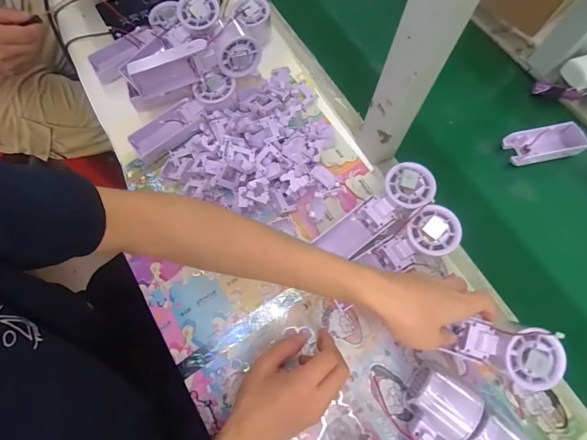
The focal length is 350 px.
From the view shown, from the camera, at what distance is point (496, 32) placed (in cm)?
61.9

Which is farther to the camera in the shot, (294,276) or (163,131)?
(163,131)

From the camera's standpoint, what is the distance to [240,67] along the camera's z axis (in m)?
0.46

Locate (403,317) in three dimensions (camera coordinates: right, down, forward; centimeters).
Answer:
(9.5, 8.5, 31.3)

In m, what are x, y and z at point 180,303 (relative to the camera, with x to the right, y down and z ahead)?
(-0.139, 0.102, 0.429)

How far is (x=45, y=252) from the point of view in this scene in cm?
25.0

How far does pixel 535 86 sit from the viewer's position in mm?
563

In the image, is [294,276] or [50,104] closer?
[294,276]

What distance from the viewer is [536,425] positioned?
1.284 ft

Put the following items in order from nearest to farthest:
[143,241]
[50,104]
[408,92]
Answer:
[143,241], [408,92], [50,104]

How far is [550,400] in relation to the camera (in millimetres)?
400

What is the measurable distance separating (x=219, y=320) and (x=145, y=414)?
0.431 ft

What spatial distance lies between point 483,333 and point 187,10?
547mm

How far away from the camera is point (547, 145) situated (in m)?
0.52

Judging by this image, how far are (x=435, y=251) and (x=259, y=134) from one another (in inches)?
10.54

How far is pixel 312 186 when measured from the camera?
473 mm

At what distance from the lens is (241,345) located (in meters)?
0.41

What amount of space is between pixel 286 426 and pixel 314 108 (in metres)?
0.40

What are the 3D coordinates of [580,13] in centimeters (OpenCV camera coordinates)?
(39.0, -28.1, 48.6)

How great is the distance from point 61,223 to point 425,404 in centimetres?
36.5

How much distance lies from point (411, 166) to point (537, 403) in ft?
0.96

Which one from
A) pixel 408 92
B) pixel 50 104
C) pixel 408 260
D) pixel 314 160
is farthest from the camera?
pixel 50 104
